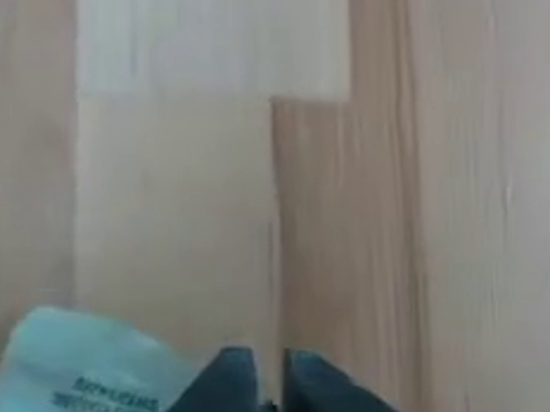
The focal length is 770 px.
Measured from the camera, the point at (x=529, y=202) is 0.129 metres away.
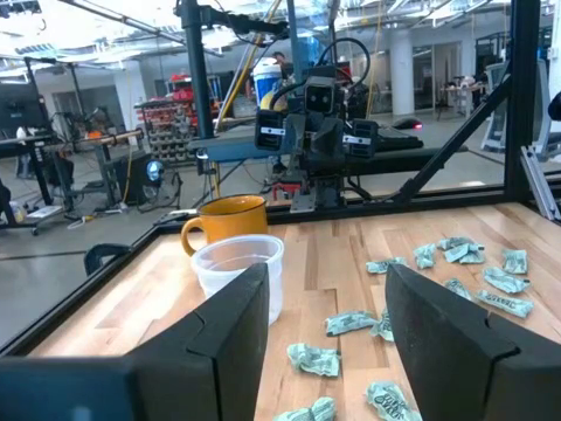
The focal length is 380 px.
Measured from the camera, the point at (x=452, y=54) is 3.105 metres away.
